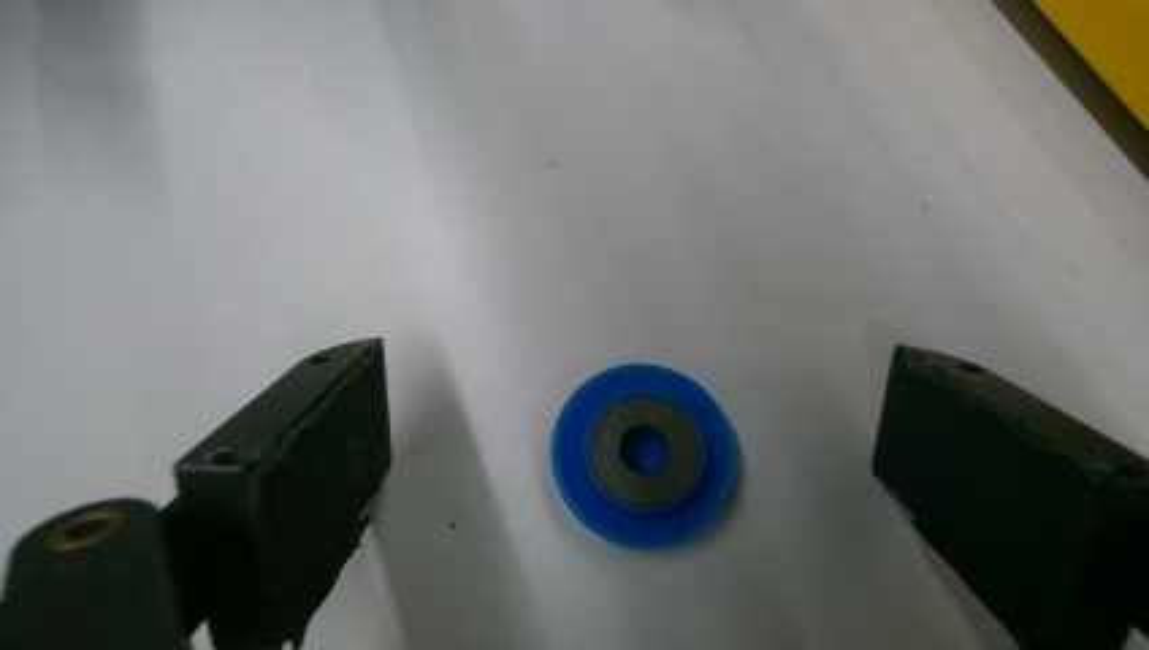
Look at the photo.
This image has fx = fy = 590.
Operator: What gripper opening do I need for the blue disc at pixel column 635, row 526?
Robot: 30 mm wide.
